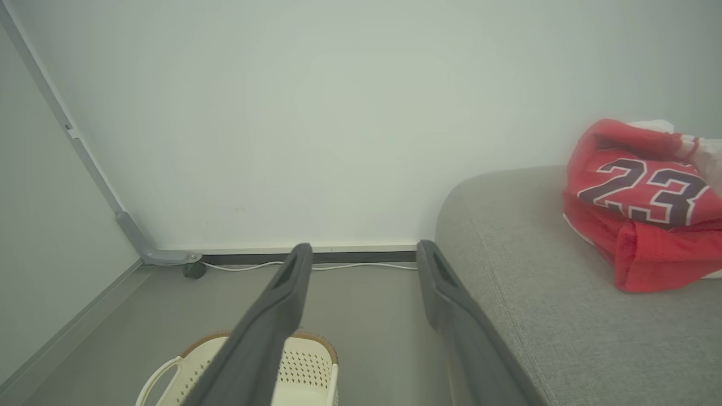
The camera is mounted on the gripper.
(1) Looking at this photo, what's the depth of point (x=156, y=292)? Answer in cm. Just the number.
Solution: 92
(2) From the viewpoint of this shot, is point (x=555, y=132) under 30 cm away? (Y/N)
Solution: N
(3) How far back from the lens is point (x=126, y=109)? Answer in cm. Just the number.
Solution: 72
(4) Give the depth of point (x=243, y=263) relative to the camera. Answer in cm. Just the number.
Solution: 99
